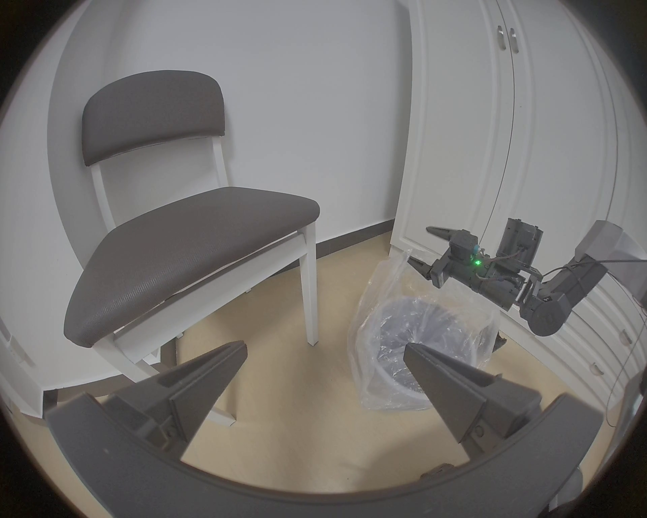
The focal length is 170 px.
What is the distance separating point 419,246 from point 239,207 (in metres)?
0.765

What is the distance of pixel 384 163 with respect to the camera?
0.882 metres

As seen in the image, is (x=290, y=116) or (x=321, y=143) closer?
(x=290, y=116)

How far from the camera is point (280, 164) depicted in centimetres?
58.5

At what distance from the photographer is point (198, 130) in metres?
0.326

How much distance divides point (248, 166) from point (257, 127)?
0.137m

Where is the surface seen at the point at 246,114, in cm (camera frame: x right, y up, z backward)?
(-24.7, 46.3, -42.7)

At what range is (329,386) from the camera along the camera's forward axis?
41.1 cm

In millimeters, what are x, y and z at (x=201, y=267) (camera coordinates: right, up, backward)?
(-124, -9, -154)

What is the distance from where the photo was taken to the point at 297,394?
39.2 centimetres

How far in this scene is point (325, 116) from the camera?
573 millimetres

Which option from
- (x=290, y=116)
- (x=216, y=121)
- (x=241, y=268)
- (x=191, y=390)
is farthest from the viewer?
(x=290, y=116)

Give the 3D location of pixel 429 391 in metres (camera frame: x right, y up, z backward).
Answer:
(0.050, -0.063, -0.062)

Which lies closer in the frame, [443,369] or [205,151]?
[443,369]

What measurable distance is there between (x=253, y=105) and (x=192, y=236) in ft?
1.742

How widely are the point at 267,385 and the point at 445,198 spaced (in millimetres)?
883

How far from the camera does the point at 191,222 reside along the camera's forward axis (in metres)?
0.219

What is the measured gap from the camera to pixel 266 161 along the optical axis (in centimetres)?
55.0

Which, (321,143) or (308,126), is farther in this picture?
(321,143)

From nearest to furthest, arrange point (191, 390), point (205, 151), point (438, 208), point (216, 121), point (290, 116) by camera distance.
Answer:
1. point (191, 390)
2. point (216, 121)
3. point (205, 151)
4. point (290, 116)
5. point (438, 208)

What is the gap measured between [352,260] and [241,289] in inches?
29.17

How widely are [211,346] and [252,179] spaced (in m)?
0.595

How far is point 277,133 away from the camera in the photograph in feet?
1.697
